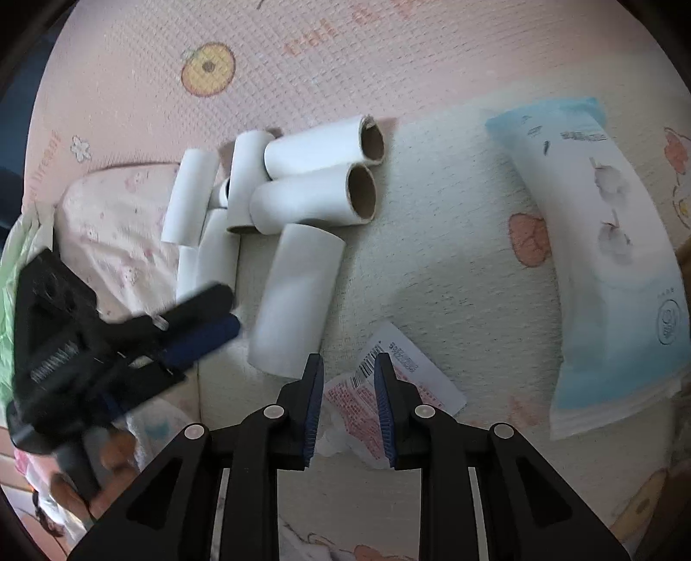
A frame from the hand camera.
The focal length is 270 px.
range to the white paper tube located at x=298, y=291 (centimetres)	17.2
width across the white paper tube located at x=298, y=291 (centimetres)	4.7
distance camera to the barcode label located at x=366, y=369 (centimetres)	15.6
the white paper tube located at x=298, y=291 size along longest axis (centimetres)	10.3
